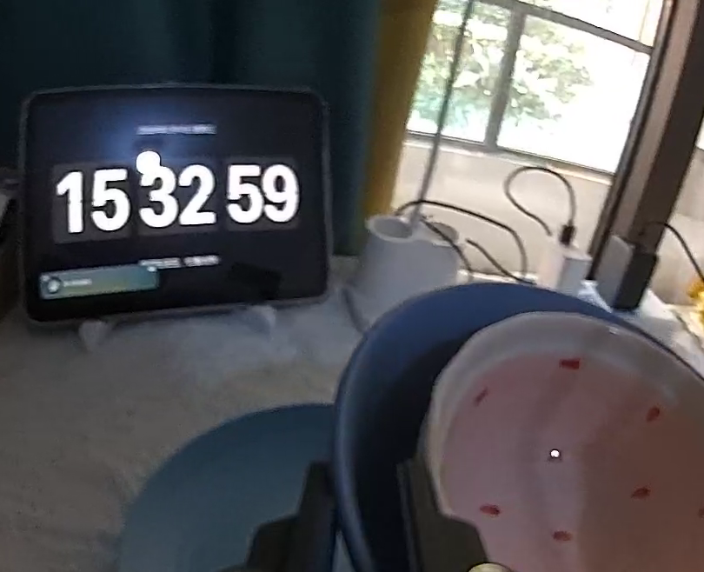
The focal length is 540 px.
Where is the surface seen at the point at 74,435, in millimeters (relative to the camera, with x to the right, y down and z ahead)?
(-171, 87, 284)

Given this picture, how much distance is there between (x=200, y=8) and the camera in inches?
15.24

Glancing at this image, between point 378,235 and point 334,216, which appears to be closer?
point 378,235

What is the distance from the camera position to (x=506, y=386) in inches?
6.74

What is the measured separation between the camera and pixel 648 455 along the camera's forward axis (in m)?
0.164

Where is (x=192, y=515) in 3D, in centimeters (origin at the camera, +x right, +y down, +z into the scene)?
(-7.8, 10.8, 23.0)

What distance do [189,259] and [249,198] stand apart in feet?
0.221

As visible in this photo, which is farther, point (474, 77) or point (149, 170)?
point (474, 77)

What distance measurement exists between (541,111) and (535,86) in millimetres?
113

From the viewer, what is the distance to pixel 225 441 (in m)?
0.261

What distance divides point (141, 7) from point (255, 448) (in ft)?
1.132

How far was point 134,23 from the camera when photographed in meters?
0.366

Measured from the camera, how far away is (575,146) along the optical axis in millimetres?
2101

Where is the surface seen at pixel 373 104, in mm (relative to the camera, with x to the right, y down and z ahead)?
(17, -155, 437)

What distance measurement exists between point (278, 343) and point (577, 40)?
201.8cm

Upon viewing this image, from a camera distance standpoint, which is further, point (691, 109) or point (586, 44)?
point (586, 44)

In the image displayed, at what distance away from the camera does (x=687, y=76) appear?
1.679 ft

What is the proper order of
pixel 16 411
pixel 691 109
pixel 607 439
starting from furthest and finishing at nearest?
pixel 691 109 → pixel 16 411 → pixel 607 439

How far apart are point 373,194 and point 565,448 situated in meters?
0.350

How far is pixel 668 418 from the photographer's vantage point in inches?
6.41

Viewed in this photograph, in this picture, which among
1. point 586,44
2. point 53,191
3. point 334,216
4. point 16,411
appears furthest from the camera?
point 586,44

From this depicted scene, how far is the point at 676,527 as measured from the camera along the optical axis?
14.2 cm

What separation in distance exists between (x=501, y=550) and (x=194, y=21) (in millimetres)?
430
